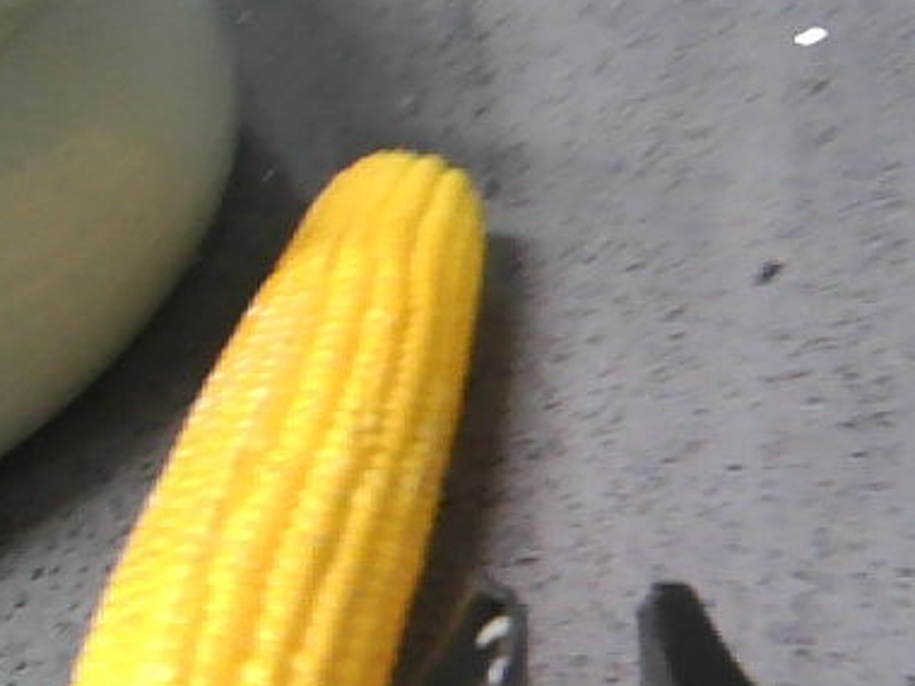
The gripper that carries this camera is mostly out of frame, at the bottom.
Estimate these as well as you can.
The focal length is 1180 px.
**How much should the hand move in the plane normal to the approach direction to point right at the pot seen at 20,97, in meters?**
0.100 meters left, 0.038 meters up

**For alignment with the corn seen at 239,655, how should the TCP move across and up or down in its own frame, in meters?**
0.053 meters left, 0.041 meters down

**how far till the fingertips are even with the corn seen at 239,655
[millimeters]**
61 millimeters

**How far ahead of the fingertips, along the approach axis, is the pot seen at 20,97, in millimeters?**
121 millimeters

